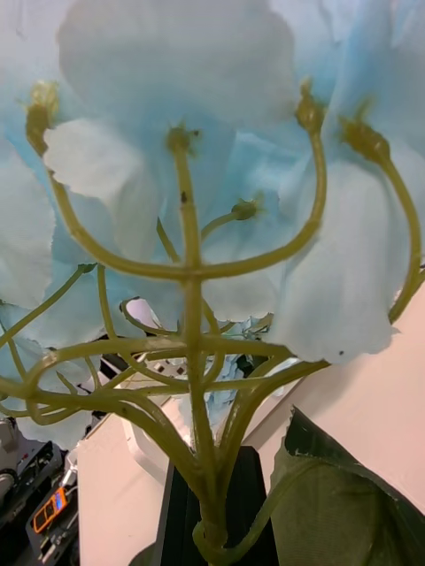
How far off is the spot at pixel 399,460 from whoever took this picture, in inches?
The depth is 14.9 inches.
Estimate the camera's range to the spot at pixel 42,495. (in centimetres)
Somewhere near 198.7 centimetres.
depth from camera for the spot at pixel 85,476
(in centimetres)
It's roughly 73.9 centimetres from the lens.
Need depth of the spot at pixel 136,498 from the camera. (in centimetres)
Maybe 59.3 centimetres.
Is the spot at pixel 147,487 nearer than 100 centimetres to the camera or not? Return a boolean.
True
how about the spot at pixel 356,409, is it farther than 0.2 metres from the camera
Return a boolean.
True
